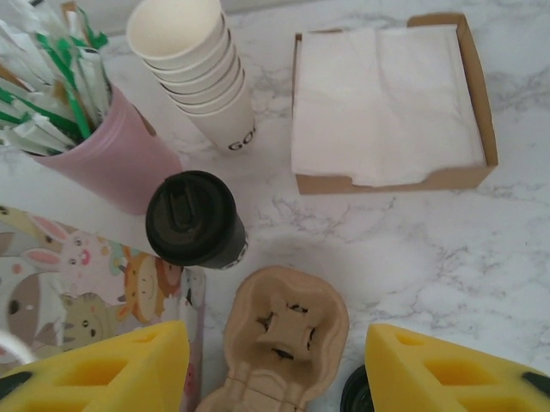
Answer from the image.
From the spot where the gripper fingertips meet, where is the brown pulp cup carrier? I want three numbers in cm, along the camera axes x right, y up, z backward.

(1.2, -8.3, -24.5)

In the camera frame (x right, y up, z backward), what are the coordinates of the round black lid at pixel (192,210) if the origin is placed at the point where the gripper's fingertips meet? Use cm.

(-7.4, 3.4, -20.8)

